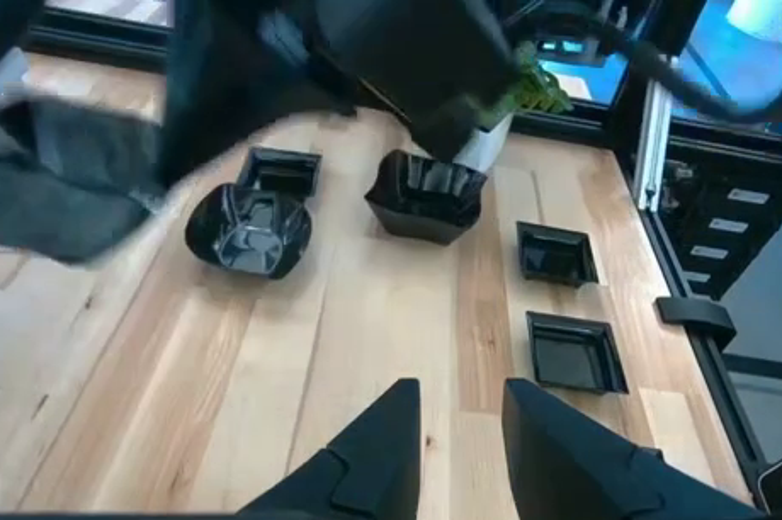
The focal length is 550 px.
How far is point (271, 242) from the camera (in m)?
0.39
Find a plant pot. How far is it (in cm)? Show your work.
Position in the image: (424, 192)
Edge pixels: (373, 187), (480, 213)
Apparent size = √((480 - 373)² + (213 - 187)²) = 110 px
Physical size ≈ 8.9 cm
Distance from the camera = focal length · physical size / apparent size = 550 · 8.9 / 110 = 44.5 cm
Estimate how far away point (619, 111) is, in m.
0.59
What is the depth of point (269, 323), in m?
0.36
